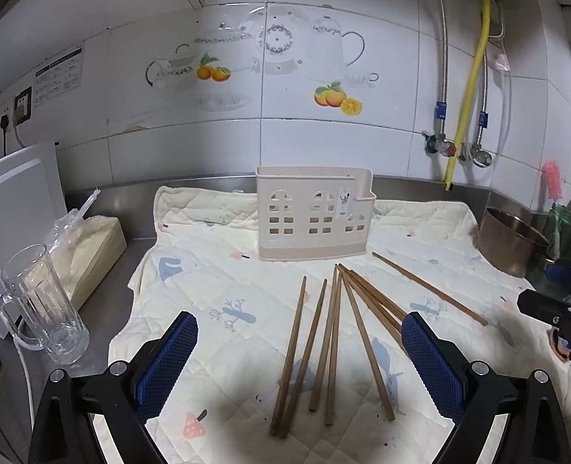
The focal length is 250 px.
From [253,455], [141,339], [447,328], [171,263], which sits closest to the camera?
[253,455]

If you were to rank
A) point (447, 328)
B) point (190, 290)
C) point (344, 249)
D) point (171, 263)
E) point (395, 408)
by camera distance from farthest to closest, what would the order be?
point (344, 249) > point (171, 263) > point (190, 290) > point (447, 328) > point (395, 408)

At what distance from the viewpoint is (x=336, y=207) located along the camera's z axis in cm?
38.2

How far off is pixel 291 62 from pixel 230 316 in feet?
1.447

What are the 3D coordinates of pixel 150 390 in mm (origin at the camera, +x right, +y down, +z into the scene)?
(-44, 50, 61)

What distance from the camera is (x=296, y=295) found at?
33.9 cm

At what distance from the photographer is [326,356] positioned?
247 mm

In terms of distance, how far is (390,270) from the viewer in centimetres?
39.3

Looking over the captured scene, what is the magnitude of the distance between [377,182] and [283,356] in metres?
0.401

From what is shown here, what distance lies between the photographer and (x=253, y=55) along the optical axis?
0.385m

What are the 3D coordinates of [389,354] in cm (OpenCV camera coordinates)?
(11.5, 13.6, 24.2)

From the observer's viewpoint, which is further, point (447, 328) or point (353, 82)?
point (353, 82)

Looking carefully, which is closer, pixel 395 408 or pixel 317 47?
pixel 395 408

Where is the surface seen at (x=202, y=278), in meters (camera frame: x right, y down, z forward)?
(-0.125, 0.068, 0.360)

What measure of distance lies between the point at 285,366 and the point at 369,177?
12.99 inches

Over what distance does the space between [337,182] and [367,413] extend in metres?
0.300

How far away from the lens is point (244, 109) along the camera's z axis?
433mm

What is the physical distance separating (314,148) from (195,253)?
299 millimetres

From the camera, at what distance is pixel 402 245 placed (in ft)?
1.537

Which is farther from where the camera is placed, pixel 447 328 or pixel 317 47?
pixel 317 47

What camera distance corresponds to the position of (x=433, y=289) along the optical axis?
0.337 meters

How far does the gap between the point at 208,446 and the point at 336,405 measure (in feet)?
0.405

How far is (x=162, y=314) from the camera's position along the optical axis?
288mm
